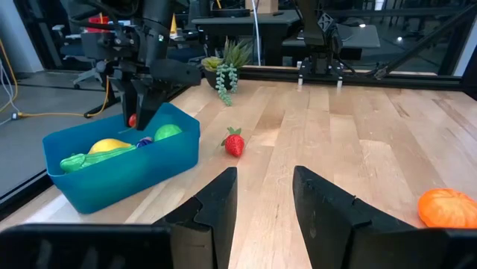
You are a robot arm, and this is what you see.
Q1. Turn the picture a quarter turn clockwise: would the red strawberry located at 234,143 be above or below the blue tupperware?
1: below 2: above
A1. 1

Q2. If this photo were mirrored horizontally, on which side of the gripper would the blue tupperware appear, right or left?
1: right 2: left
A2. 1

